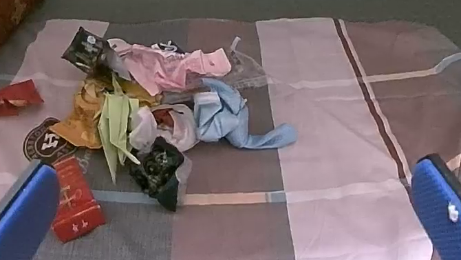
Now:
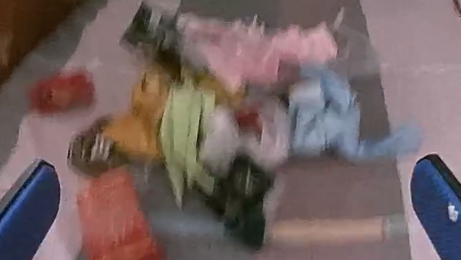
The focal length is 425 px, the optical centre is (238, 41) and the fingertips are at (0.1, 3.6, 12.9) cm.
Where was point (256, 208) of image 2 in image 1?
[170, 181]
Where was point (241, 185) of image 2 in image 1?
[160, 162]
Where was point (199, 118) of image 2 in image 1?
[128, 118]
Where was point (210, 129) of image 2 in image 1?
[137, 122]
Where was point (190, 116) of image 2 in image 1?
[120, 117]
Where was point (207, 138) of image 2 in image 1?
[134, 129]
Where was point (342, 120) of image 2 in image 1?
[234, 119]
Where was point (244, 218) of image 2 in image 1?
[162, 188]
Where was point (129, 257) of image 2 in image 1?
[80, 219]
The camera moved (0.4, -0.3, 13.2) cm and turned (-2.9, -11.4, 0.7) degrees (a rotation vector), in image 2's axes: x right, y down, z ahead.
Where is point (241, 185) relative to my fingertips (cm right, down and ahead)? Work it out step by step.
Same point in image 1: (160, 162)
Lens distortion: small
Without the rotation = (160, 162) rotated by (2.9, 11.4, -0.7) degrees = (247, 138)
Disparity in y = 138 - 185 = -47 px
Pixels from centre = 138 - 41 = 97 px
Depth = (focal length * move down - pixels from centre * move ahead) / disparity = (425 * (-0.3) - 97 * 13.2) / (-47) = (-127.5 - 1280.4) / (-47) = -1407.9 / (-47) = 30.0 cm
Right of the camera ≈ 0.3 cm
Down from the camera ≈ 10.5 cm
Offset = (right, down, depth) - fingertips = (0.3, 10.5, 30.0) - (0.1, 3.6, 12.9) = (0.2, 6.9, 17.1) cm
Between the fingers? no
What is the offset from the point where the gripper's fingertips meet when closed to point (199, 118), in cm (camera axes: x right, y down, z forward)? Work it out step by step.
Same point in image 1: (128, 118)
Lens distortion: too large to triangulate
Depth by eye ≈ 34.2 cm
Right of the camera = (x - centre x) * depth / focal length = (199 - 238) * 34.2 / 425 = -3.1 cm
Down from the camera = (y - centre y) * depth / focal length = (118 - 41) * 34.2 / 425 = 6.2 cm
Offset = (right, down, depth) - fingertips = (-3.1, 6.2, 34.2) - (0.1, 3.6, 12.9) = (-3.2, 2.6, 21.3) cm
Between the fingers? no
